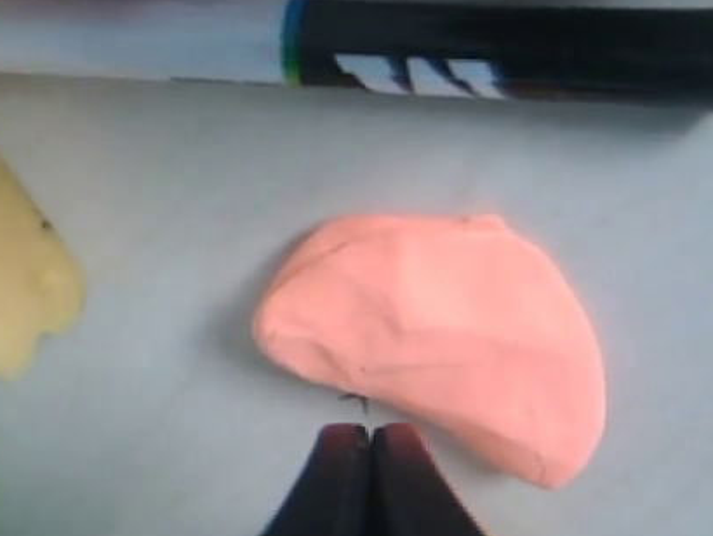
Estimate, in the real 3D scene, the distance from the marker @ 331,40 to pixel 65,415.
114mm.
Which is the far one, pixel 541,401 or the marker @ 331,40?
Pixel 541,401.
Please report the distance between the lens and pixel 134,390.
194mm.
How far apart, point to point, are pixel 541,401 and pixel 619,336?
20mm.
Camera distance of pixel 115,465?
205mm.
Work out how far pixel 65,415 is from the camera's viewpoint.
201mm.
